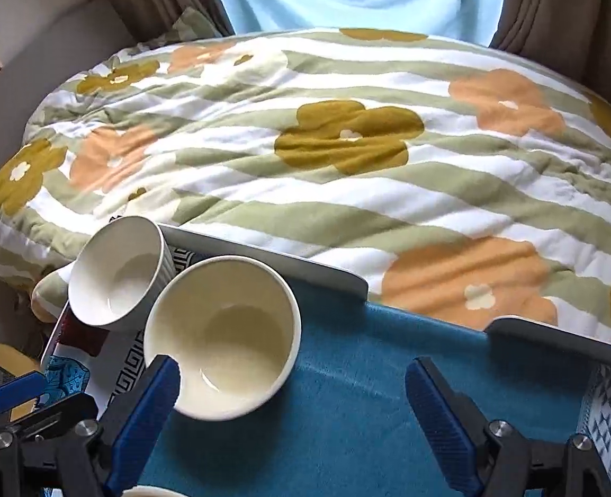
Is the spot at column 174, row 326 in front of the spot at column 375, row 271, as seen from the camera? Format: JSON
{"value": true}
What's the distance to the spot at column 164, row 460 from the camera position? Measure in meters. Format: JSON
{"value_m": 0.204}
what is distance between the spot at column 128, row 85 and the spot at column 320, row 64
Measure in meters. Format: JSON
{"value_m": 0.589}
Need the farther of the spot at column 272, row 107 and the spot at column 360, row 153 from the camera. Format: JSON
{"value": "spot at column 272, row 107"}
what depth is the spot at column 320, row 64 at
Measure in meters. Format: JSON
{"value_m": 0.751}
Please tell me the depth of the spot at column 128, row 85 as seen from the camera. Measure in meters. Format: JSON
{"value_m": 0.816}
